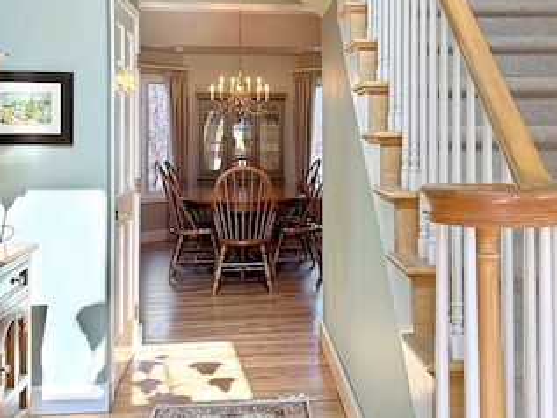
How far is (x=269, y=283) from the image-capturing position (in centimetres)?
592

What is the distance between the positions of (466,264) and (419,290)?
28.5 inches

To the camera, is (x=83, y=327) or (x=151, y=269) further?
(x=151, y=269)

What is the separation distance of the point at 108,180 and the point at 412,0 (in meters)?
2.01

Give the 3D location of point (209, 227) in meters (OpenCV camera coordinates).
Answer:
(-0.62, 0.16, 6.64)

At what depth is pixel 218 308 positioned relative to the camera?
17.9ft

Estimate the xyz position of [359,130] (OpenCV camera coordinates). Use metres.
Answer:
(0.31, -0.30, 2.64)

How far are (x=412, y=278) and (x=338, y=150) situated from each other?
1.75 m

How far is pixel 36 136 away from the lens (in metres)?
3.41

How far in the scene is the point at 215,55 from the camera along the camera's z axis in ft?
30.1

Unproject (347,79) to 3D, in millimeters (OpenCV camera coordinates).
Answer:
(300, -565, 2990)

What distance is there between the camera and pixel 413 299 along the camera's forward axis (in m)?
1.90

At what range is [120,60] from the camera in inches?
153

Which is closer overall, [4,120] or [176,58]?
[4,120]

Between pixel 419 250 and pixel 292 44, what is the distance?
6.86 metres

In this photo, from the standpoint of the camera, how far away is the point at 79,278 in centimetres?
352

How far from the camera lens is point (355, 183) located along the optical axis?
9.48ft

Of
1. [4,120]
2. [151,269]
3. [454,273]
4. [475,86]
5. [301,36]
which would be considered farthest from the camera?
[301,36]

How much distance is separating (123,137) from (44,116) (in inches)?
27.8

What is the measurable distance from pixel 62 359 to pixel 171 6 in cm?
262

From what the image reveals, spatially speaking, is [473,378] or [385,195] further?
[385,195]

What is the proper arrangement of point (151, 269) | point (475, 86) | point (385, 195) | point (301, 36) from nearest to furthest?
point (475, 86) → point (385, 195) → point (151, 269) → point (301, 36)

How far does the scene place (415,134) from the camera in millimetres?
2008
